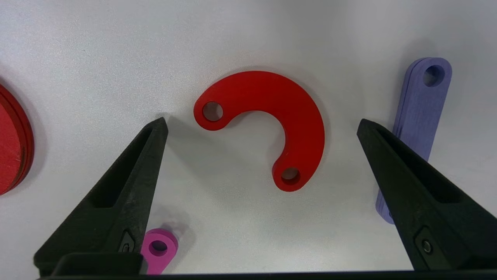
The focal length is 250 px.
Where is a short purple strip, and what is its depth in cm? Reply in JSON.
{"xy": [417, 132], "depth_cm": 12.3}
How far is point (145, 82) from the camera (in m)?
0.121
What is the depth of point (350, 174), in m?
0.137
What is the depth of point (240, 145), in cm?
13.1
